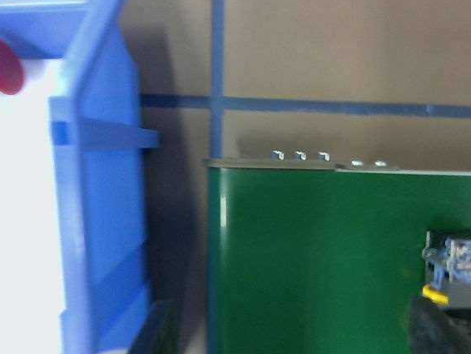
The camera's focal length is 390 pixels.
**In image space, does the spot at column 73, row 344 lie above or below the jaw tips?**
The spot at column 73, row 344 appears below the jaw tips in the image.

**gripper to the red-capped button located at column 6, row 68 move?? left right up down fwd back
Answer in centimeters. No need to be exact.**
It needs 17cm to the left, 11cm up and 10cm forward.

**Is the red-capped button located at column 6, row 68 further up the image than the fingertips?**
Yes.

